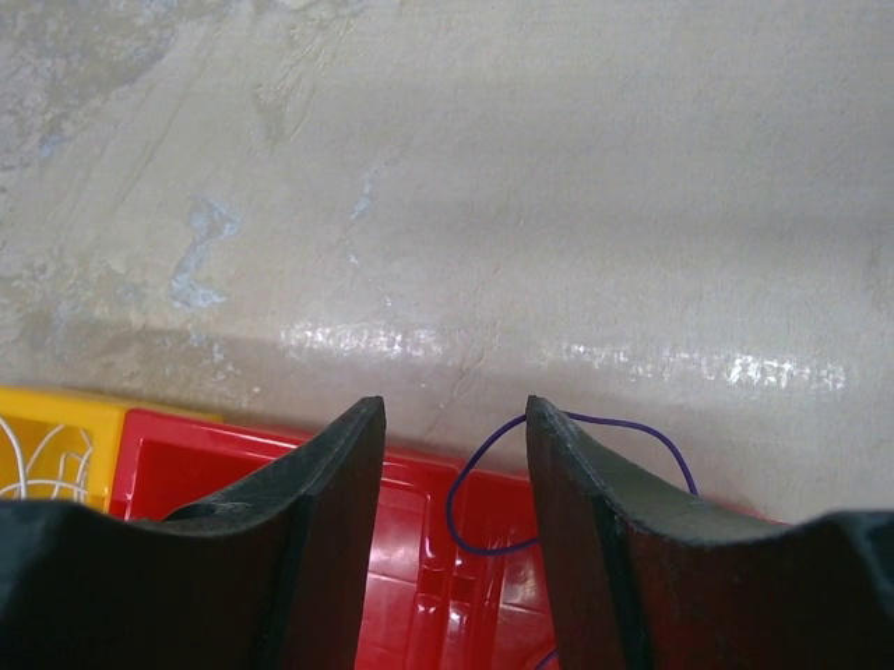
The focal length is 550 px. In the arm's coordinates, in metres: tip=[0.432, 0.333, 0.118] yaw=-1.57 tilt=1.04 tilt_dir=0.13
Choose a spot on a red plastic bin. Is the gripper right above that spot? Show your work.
Red plastic bin: at (444, 607)
Where the gripper would land: (502, 415)
Gap right in the picture ≈ -0.008 m
Gap up in the picture ≈ -0.059 m
Picture right, in the arm's axes = (cos(yaw), sin(yaw)) = (cos(-1.57), sin(-1.57)) = (0.001, -1.000)
Picture up, in the arm's axes = (-sin(yaw), cos(yaw)) = (1.000, 0.001)
Move = gap right × picture right + gap up × picture up = -0.008 × (0.001, -1.000) + (-0.059) × (1.000, 0.001) = (-0.059, 0.008) m
New position = tip + move = (0.432, 0.333) + (-0.059, 0.008) = (0.373, 0.341) m
Length of the move = √((-0.059)² + 0.008²) = 0.060 m
Lined up (within 0.02 m)? 0.060 ≥ 0.02, so no
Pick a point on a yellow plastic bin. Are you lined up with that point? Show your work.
Yellow plastic bin: at (60, 436)
Where the gripper would land: (502, 415)
Gap right in the picture ≈ -0.195 m
Gap up in the picture ≈ -0.010 m
Picture right, in the arm's axes = (cos(yaw), sin(yaw)) = (cos(-1.57), sin(-1.57)) = (0.001, -1.000)
Picture up, in the arm's axes = (-sin(yaw), cos(yaw)) = (1.000, 0.001)
Move = gap right × picture right + gap up × picture up = -0.195 × (0.001, -1.000) + (-0.010) × (1.000, 0.001) = (-0.010, 0.195) m
New position = tip + move = (0.432, 0.333) + (-0.010, 0.195) = (0.422, 0.528) m
Length of the move = √((-0.010)² + 0.195²) = 0.195 m
Lined up (within 0.02 m)? 0.195 ≥ 0.02, so no
